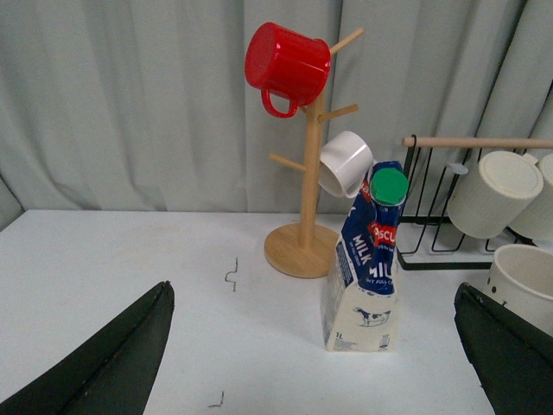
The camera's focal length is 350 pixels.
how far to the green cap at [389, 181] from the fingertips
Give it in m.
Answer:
0.213 meters.
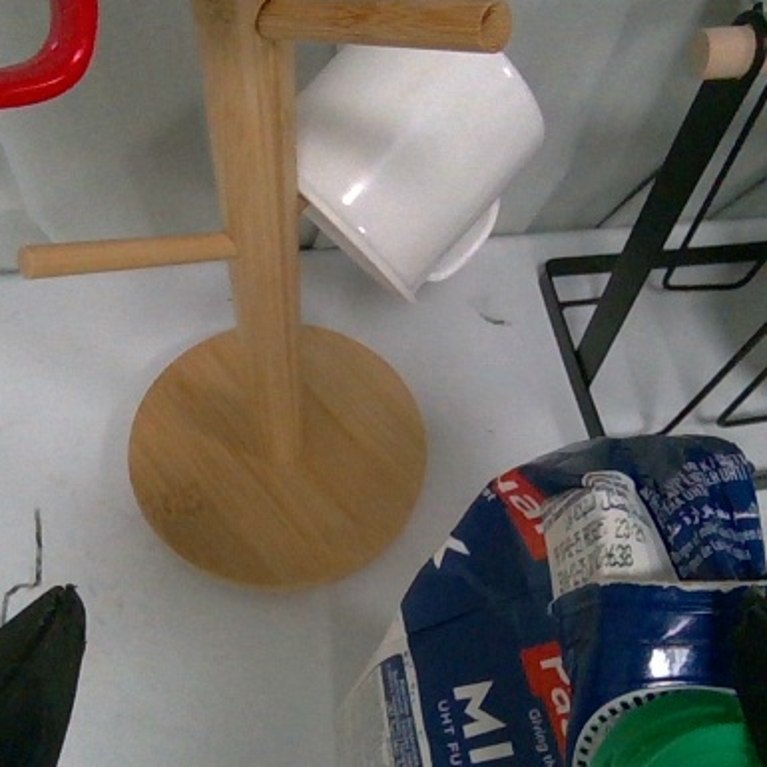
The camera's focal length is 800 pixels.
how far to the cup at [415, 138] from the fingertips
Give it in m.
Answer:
0.156 meters.
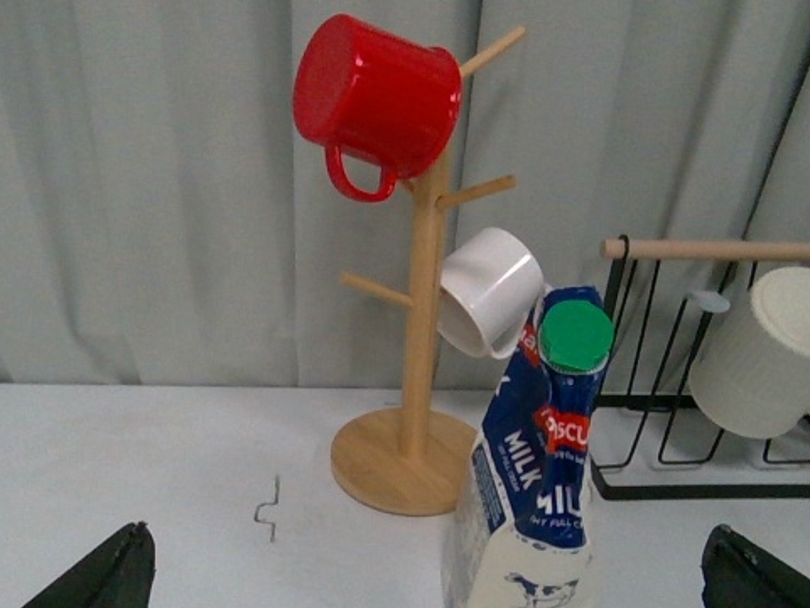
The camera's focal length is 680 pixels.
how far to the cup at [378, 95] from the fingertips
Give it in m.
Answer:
0.295 meters.
